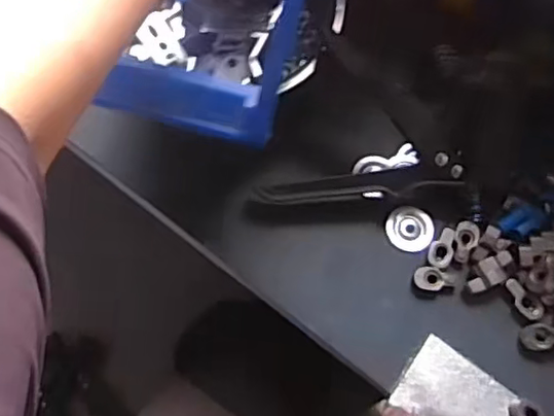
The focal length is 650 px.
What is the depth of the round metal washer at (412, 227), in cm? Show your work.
Endpoints: (383, 229), (435, 229)
True span ≈ 4.0 cm
Span in pixels = 435 − 383 = 52 px
Distance = focal length × true span ÷ span in pixels = 650 × 4.0 ÷ 52 = 50.0 cm
